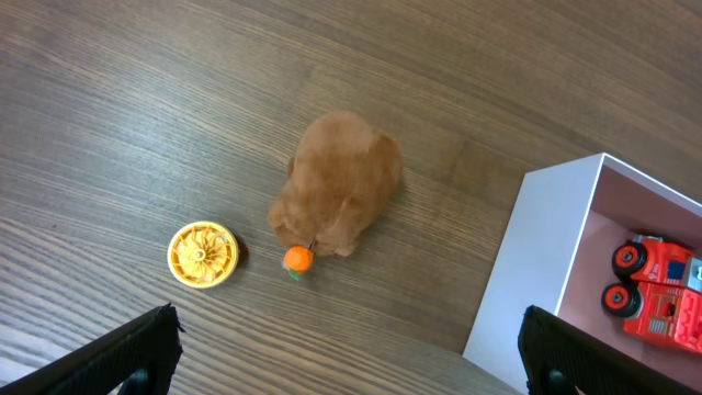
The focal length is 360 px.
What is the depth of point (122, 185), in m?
0.29
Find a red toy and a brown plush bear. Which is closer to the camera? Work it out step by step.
Red toy: pixel (654, 297), depth ~ 32.0 cm
Brown plush bear: pixel (344, 166), depth ~ 23.5 cm
Compare the depths: 23.5 < 32.0
Answer: brown plush bear
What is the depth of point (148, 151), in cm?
29.4
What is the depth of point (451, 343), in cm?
32.4
